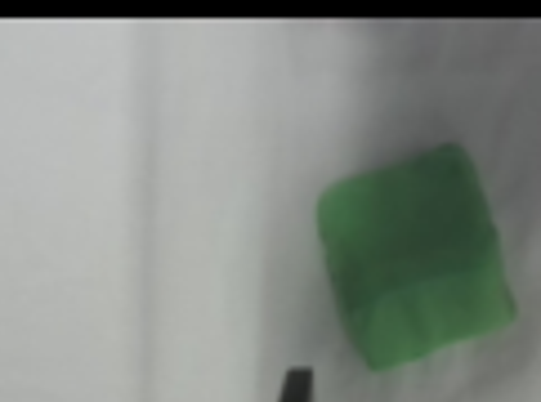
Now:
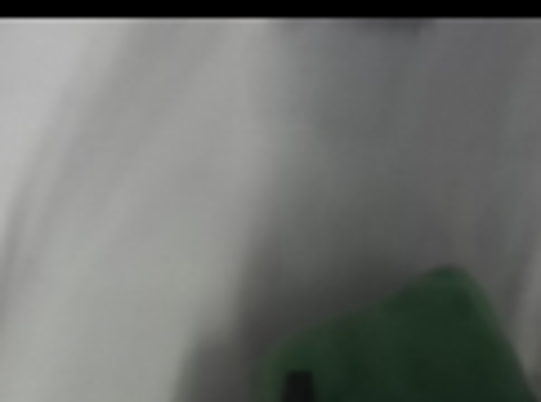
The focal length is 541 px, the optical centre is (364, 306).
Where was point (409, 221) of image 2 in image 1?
[418, 124]
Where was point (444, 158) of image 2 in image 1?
[439, 75]
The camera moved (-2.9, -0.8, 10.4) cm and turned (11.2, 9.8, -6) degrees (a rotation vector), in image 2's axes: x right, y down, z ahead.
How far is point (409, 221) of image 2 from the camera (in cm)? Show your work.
In image 1: (418, 124)
Lens distortion: small
Without the rotation = (418, 124) rotated by (-11.2, -9.8, 6) degrees = (337, 238)
Disparity in x = 337 - 409 = -72 px
Pixels from centre = 337 - 364 = -27 px
Depth = (focal length * move right - pixels from centre * move ahead) / disparity = (541 * (-2.9) - (-27) * 10.4) / (-72) = (-1568.9 - (-280.8)) / (-72) = -1288.1 / (-72) = 17.9 cm
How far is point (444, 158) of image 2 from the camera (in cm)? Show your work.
In image 1: (439, 75)
Lens distortion: small
Without the rotation = (439, 75) rotated by (-11.2, -9.8, 6) degrees = (361, 197)
Disparity in x = 361 - 444 = -83 px
Pixels from centre = 361 - 364 = -3 px
Depth = (focal length * move right - pixels from centre * move ahead) / disparity = (541 * (-2.9) - (-3) * 10.4) / (-83) = (-1568.9 - (-31.2)) / (-83) = -1537.7 / (-83) = 18.5 cm
